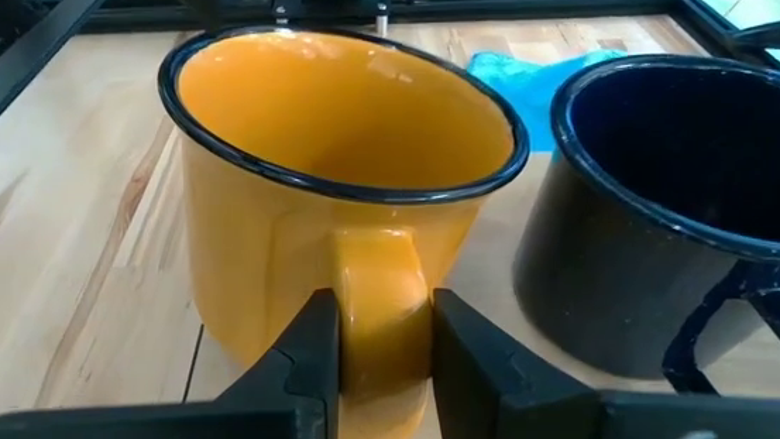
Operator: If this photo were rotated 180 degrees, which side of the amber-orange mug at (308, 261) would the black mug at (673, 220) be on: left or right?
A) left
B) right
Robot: A
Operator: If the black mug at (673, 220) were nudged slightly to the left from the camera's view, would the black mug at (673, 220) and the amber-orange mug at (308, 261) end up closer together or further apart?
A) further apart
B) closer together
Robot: B
